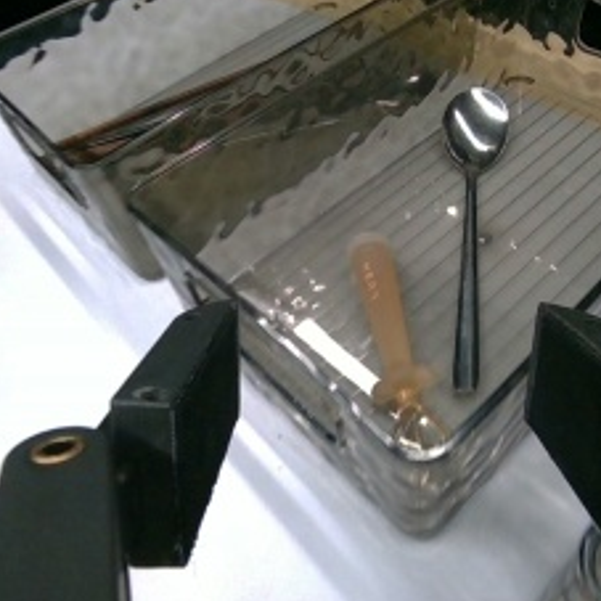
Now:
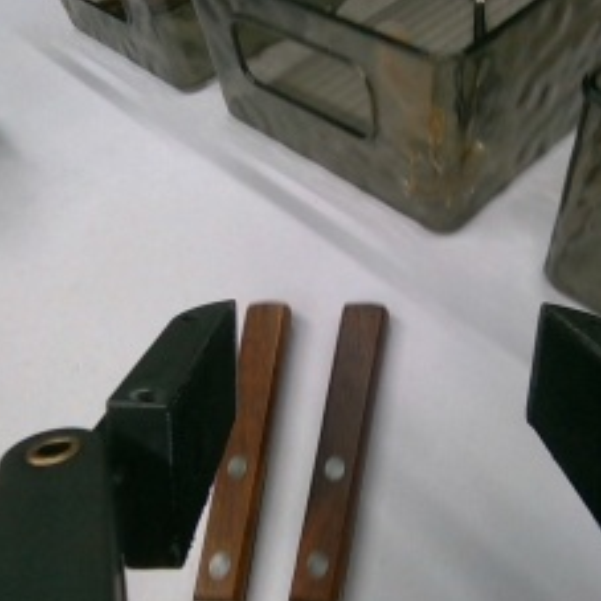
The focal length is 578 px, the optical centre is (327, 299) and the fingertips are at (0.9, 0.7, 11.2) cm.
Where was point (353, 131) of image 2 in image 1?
[319, 424]
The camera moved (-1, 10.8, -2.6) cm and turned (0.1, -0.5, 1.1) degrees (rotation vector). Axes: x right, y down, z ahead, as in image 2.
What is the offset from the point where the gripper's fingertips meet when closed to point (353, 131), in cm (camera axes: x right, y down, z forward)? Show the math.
Match in image 1: (319, 424)
Lens distortion: small
With the camera's turn undone = (319, 424) rotated by (-0.1, 0.5, -1.1) degrees = (326, 425)
Disparity in y = 425 − 131 = 294 px
Pixels from centre = 425 − 299 = 126 px
Depth = (focal length × move down − pixels from centre × move ahead) / disparity = (578 × 10.8 − 126 × (-2.6)) / 294 = (6242.4 − (-327.6)) / 294 = 6570 / 294 = 22.3 cm
Right of the camera = (x − centre x) × depth / focal length = (353 − 327) × 22.3 / 578 = 1.0 cm
Down from the camera = (y − centre y) × depth / focal length = (131 − 299) × 22.3 / 578 = -6.5 cm
Offset = (right, down, depth) − fingertips = (1.0, -6.5, 22.3) − (0.9, 0.7, 11.2) = (0.1, -7.2, 11.1) cm
Between the fingers? no
